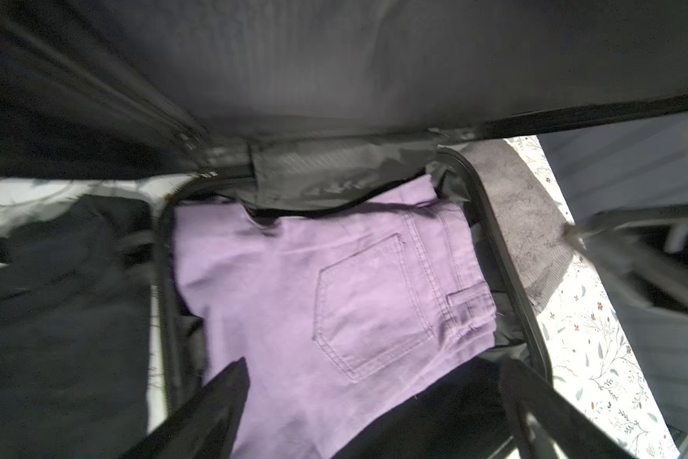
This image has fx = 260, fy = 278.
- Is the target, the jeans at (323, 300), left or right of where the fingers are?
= left
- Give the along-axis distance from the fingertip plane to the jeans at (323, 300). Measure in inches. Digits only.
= 6.4
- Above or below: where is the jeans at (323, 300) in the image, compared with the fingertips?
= above
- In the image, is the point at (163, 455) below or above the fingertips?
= below
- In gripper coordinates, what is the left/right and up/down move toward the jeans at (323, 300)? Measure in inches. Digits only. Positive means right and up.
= -2.1, -4.3
